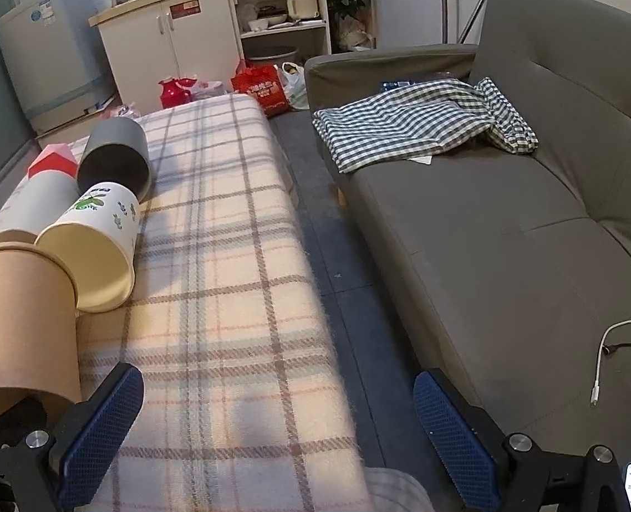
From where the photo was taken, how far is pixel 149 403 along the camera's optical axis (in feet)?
0.502

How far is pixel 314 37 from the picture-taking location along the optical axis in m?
1.713

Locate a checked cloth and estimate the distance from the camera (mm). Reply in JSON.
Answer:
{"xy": [423, 120], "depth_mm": 726}

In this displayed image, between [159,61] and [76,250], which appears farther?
[159,61]

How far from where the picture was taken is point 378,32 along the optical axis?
5.599ft

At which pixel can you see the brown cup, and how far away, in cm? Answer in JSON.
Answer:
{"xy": [14, 320], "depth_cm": 11.4}

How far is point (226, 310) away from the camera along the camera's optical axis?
0.644ft

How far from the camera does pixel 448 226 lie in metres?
0.543

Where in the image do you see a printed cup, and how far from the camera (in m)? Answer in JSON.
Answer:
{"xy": [96, 243], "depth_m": 0.173}

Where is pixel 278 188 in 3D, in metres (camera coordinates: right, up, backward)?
(-0.031, 0.056, -0.281)

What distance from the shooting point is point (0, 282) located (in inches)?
4.65

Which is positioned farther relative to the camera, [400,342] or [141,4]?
[141,4]

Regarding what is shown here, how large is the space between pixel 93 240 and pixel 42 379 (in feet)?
0.296

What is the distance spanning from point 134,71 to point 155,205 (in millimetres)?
1681

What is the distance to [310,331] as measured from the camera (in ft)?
0.599

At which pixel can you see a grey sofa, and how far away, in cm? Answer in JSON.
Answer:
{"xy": [557, 231], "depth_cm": 52.1}

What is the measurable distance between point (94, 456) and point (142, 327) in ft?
0.445

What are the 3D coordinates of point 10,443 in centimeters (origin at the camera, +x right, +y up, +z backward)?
(-12.6, -7.8, -8.3)

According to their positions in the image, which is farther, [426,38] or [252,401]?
[426,38]

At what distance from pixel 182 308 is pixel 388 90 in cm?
86.2

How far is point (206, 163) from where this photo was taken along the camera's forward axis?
1.065 ft
